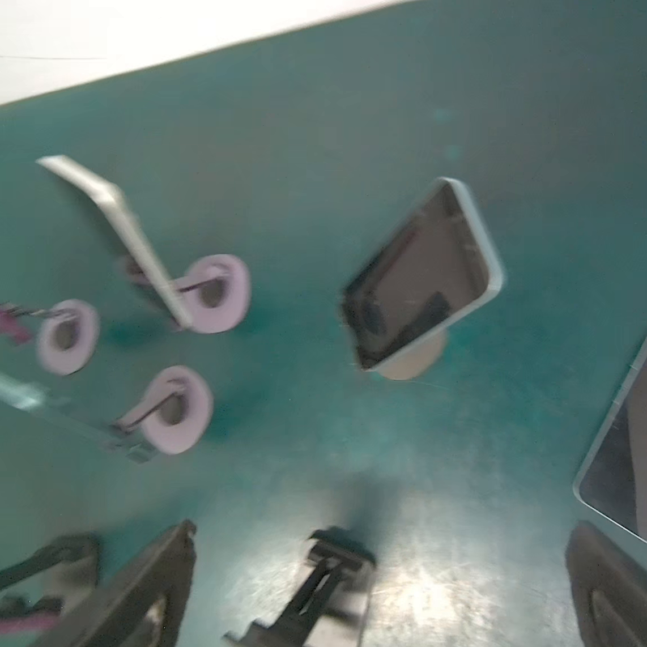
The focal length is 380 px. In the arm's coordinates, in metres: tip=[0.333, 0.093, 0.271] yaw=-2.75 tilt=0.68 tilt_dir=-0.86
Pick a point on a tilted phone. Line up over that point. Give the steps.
Tilted phone: pixel (424, 276)
Where the gripper would land: (446, 444)
Error right in the picture ≈ -0.005 m
Error up in the picture ≈ 0.113 m
Picture right, in the arm's axes = (cos(yaw), sin(yaw)) = (cos(-2.75), sin(-2.75)) = (-0.924, -0.382)
Picture up, in the arm's axes = (-sin(yaw), cos(yaw)) = (0.382, -0.924)
Move = error right × picture right + error up × picture up = -0.005 × (-0.924, -0.382) + 0.113 × (0.382, -0.924) = (0.048, -0.103) m
New position = tip + move = (0.333, 0.093) + (0.048, -0.103) = (0.381, -0.010) m
Distance to move = √(0.048² + (-0.103)²) = 0.114 m
Lined up before moving (within 0.02 m)? 0.114 ≥ 0.02, so no
